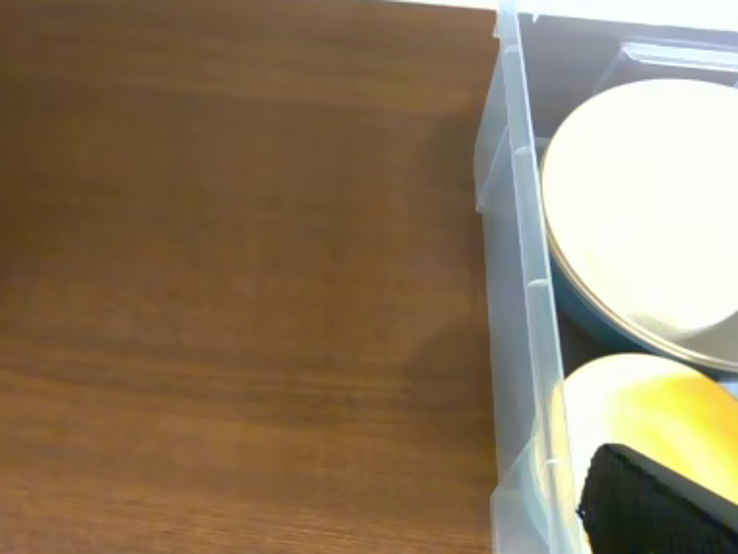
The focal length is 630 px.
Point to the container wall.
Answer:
(514, 297)

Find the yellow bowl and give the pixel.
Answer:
(676, 461)

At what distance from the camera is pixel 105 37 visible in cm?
53.8

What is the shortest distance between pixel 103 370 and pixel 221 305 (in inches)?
3.41

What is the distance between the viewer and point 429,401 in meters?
0.403

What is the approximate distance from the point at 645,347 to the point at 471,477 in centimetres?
12.3

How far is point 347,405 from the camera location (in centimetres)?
39.4

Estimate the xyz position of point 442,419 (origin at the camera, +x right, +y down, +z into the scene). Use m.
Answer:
(0.044, 0.088, 0.398)

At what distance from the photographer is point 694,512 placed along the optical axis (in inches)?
3.05

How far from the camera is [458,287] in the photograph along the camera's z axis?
1.474ft

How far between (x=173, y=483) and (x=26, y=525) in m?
0.083

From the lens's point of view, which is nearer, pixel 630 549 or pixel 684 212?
pixel 630 549

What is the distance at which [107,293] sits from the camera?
0.409 m

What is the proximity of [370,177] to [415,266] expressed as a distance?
0.085 meters

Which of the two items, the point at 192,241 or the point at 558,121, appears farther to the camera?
the point at 558,121

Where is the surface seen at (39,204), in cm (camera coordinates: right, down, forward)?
(-24.4, -5.4, 43.8)

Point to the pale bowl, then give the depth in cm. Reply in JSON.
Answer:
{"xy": [717, 217], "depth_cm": 46.6}

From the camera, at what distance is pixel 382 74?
0.552 m

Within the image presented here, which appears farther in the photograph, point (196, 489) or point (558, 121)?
point (558, 121)

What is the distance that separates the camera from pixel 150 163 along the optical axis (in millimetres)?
470
